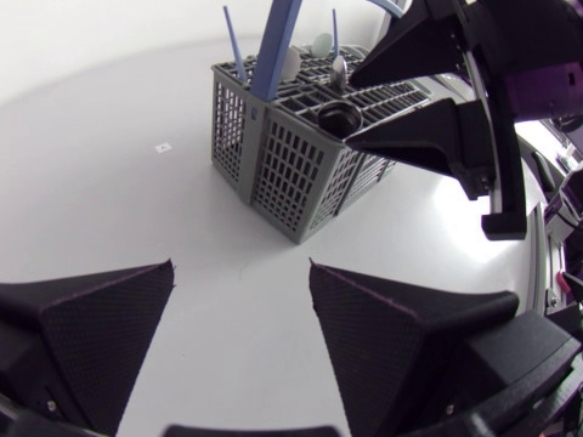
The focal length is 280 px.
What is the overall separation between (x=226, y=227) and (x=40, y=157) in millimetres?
280

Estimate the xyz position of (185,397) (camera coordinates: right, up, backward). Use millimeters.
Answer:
(-69, -129, -154)

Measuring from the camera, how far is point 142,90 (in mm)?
386

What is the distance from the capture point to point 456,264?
0.964 feet

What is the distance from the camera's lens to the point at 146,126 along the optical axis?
1.064 feet

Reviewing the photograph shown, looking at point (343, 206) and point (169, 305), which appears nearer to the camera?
point (169, 305)

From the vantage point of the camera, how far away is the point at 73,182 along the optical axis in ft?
0.780

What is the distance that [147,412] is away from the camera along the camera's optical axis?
13.8cm

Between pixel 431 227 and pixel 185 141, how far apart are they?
334 mm

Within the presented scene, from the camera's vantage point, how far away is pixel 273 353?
192 millimetres

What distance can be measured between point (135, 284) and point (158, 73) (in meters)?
0.520

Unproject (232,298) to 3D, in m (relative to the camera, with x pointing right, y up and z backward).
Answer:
(-0.046, -0.065, -0.213)

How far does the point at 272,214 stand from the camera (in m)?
0.257

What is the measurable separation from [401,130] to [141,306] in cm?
13.4

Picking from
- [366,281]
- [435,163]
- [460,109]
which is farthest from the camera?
[435,163]

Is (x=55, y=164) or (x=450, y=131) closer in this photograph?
(x=450, y=131)

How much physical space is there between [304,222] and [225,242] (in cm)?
7.3

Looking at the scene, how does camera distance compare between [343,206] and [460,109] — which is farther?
[343,206]

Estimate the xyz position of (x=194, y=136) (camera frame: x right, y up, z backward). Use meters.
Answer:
(-0.124, 0.107, -0.331)

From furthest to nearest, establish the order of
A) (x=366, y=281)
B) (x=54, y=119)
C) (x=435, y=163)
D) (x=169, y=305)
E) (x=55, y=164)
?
(x=54, y=119) > (x=55, y=164) > (x=169, y=305) > (x=435, y=163) > (x=366, y=281)

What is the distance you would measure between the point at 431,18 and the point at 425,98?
0.193m

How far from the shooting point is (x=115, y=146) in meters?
0.288

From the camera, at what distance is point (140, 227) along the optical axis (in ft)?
0.754
